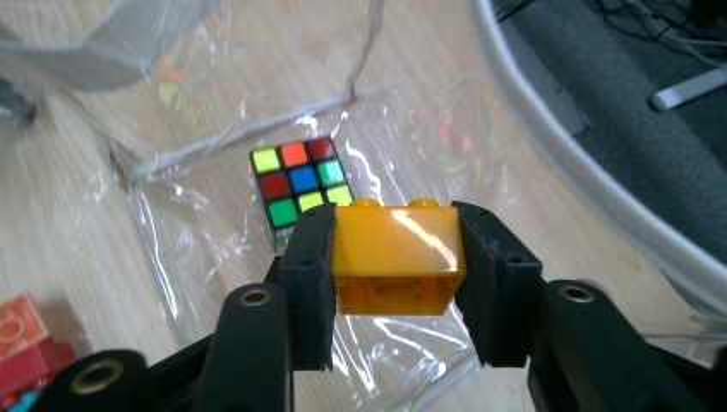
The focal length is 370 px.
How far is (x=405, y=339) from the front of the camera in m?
0.272

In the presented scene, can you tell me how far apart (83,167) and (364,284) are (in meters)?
0.275

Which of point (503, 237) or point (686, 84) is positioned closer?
point (503, 237)

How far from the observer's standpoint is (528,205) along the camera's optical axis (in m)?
0.328

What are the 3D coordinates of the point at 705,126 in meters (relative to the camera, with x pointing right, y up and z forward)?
(1.216, 0.283, 1.318)

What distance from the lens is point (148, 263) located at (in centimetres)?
25.7

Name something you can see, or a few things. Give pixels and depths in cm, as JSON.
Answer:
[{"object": "block", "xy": [396, 258], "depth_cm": 9.1}, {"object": "cube", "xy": [302, 182], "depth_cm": 23.5}]

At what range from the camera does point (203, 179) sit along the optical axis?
0.282 m

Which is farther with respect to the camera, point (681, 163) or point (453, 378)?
point (681, 163)

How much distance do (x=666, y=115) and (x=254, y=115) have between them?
5.063 ft

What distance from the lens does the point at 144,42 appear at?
138 millimetres

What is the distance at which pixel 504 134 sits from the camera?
0.347 m

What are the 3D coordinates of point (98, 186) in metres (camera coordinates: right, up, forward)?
(-0.192, 0.014, 0.269)

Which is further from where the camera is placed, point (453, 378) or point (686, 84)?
point (686, 84)

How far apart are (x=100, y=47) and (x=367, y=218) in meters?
0.111

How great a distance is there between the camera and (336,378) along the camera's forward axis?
25.6 cm

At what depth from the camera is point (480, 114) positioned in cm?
34.9

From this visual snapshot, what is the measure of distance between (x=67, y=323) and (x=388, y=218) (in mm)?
251
